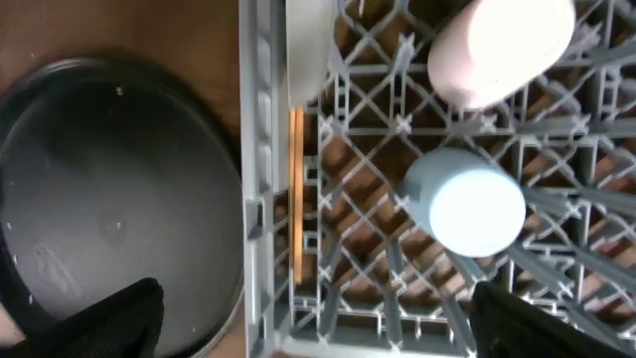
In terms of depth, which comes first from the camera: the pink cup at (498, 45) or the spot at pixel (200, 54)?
The pink cup at (498, 45) is closest.
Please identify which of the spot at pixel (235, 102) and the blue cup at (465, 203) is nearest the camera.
It looks like the blue cup at (465, 203) is nearer.
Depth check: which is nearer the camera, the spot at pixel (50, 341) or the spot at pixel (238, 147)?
Looks like the spot at pixel (50, 341).
